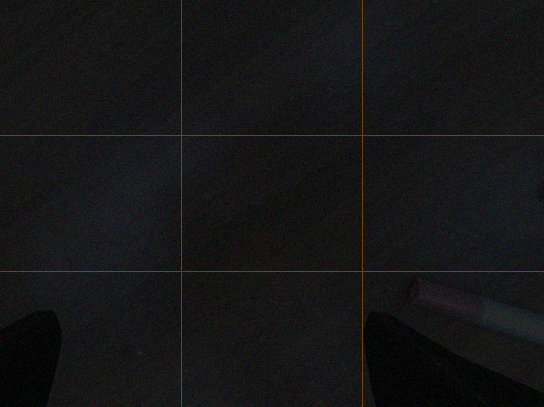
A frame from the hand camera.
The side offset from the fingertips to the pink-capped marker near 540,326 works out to 14.3 centimeters right.
